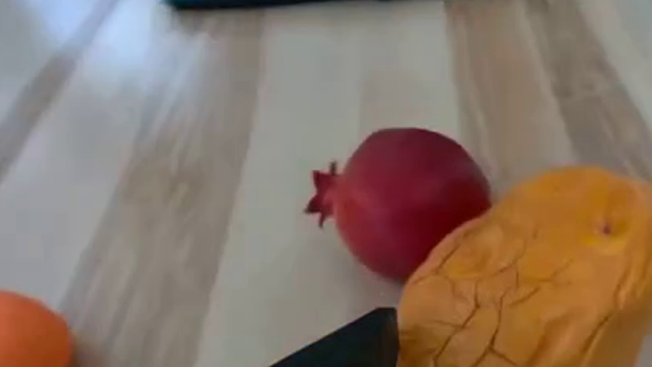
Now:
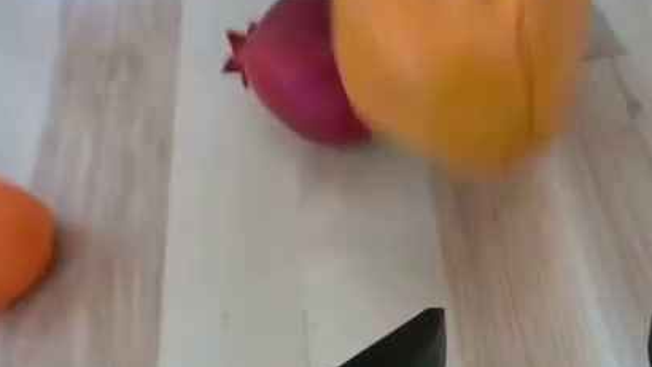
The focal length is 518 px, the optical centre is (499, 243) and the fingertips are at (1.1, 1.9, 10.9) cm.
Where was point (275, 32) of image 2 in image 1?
[365, 168]
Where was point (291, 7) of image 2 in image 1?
[385, 143]
